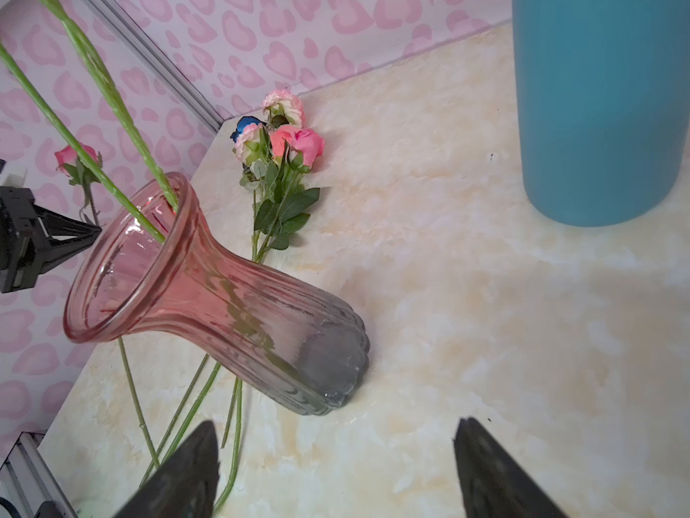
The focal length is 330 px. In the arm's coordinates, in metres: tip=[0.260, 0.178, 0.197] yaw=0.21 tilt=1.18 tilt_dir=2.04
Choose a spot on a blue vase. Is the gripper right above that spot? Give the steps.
Blue vase: at (609, 15)
Going straight down, the gripper lands at: (479, 478)
Gap right in the image: about 0.131 m
Gap up in the image: about 0.151 m
Image right, in the arm's axes = (cos(yaw), sin(yaw)) = (cos(0.21), sin(0.21)) = (0.978, 0.208)
Image up, in the arm's axes = (-sin(yaw), cos(yaw)) = (-0.208, 0.978)
Move = gap right * image right + gap up * image up = 0.131 * (0.978, 0.208) + 0.151 * (-0.208, 0.978) = (0.097, 0.175) m
Target = tip + move = (0.260, 0.178) + (0.097, 0.175) = (0.357, 0.353) m
Distance to move = sqrt(0.097^2 + 0.175^2) = 0.200 m
Lined up (within 0.02 m)? 0.200 >= 0.02, so no
